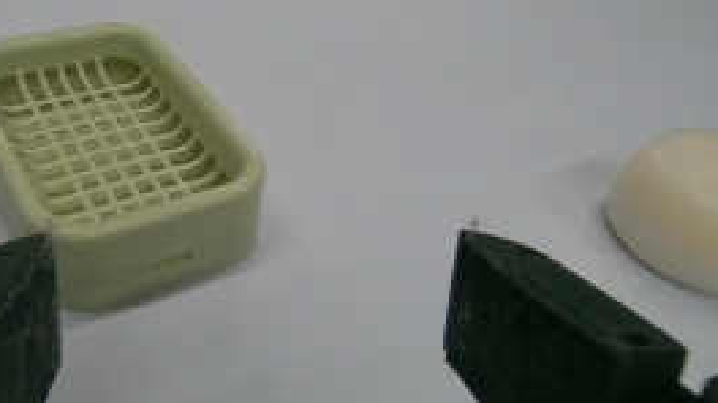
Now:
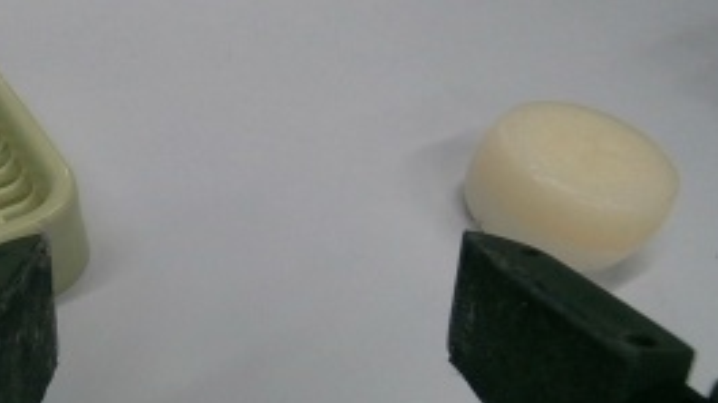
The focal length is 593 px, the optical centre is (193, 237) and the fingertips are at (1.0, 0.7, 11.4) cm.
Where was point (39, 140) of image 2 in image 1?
[227, 123]
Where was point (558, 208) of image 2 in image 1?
[717, 227]
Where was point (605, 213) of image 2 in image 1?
out of view
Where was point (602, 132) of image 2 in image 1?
out of view
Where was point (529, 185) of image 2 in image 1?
[686, 204]
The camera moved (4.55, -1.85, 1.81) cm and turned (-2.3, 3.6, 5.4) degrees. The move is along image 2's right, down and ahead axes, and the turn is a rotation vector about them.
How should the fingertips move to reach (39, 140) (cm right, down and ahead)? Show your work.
Match in image 1: (227, 123)
Lens distortion: small
With the camera's turn undone = (227, 123) rotated by (2.3, -3.6, -5.4) degrees = (178, 97)
Shift in x = 178 - 39 = 139 px
Pixels from centre = 178 - 193 = -15 px
Depth = (focal length * move right - pixels from centre * move ahead) / shift = (593 * 4.55 - (-15) * 1.81) / 139 = (2698.15 - (-27.15)) / 139 = 2725.3 / 139 = 19.6 cm
Right of the camera = (x - centre x) * depth / focal length = (39 - 193) * 19.6 / 593 = -5.1 cm
Down from the camera = (y - centre y) * depth / focal length = (140 - 237) * 19.6 / 593 = -3.2 cm
From the fingertips = (right, down, depth) - fingertips = (-5.1, -3.2, 19.6) - (1.0, 0.7, 11.4) = (-6.1, -3.9, 8.2) cm
Between the fingers? no
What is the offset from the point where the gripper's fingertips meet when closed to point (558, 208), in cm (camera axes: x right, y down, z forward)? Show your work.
Match in image 1: (717, 227)
Lens distortion: small
With the camera's turn undone = (717, 227) rotated by (2.3, -3.6, -5.4) degrees = (651, 159)
Shift in x = 651 - 558 = 93 px
Pixels from centre = 651 - 193 = 458 px
Depth = (focal length * move right - pixels from centre * move ahead) / shift = (593 * 4.55 - 458 * 1.81) / 93 = (2698.15 - 828.98) / 93 = 1869.17 / 93 = 20.1 cm
Right of the camera = (x - centre x) * depth / focal length = (558 - 193) * 20.1 / 593 = 12.4 cm
Down from the camera = (y - centre y) * depth / focal length = (208 - 237) * 20.1 / 593 = -1.0 cm
From the fingertips = (right, down, depth) - fingertips = (12.4, -1.0, 20.1) - (1.0, 0.7, 11.4) = (11.4, -1.7, 8.7) cm
Between the fingers? no
